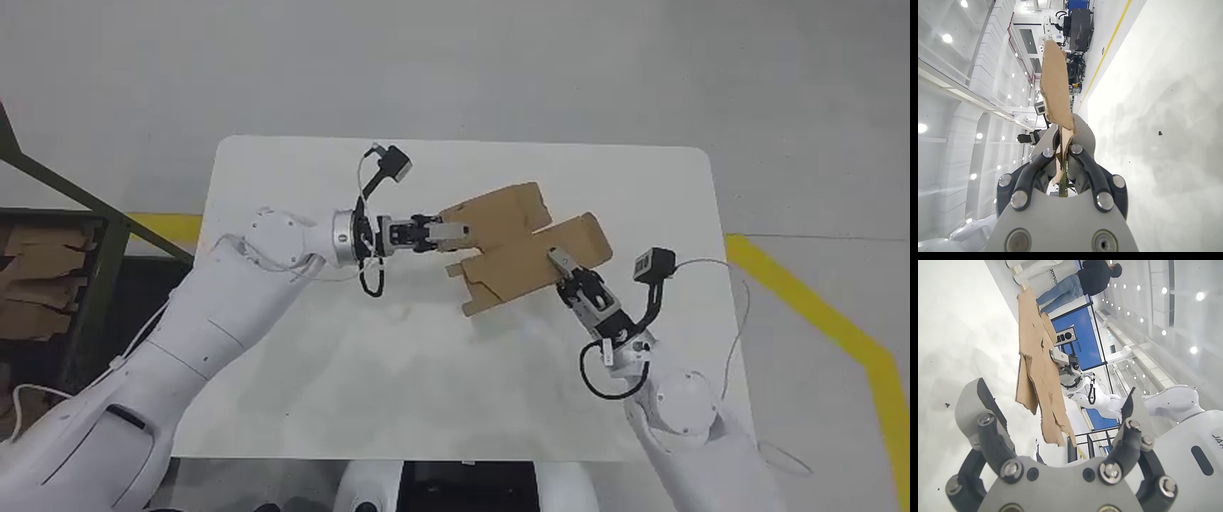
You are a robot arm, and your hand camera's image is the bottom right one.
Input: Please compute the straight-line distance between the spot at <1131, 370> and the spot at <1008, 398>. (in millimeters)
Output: 5916 millimeters
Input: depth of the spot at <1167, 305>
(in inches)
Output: 140.0 inches
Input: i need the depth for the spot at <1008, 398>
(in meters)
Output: 0.372 meters
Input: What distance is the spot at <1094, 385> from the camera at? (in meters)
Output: 0.365 meters
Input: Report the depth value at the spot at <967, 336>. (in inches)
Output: 11.0 inches
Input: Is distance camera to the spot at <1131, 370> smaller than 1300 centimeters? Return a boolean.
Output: True
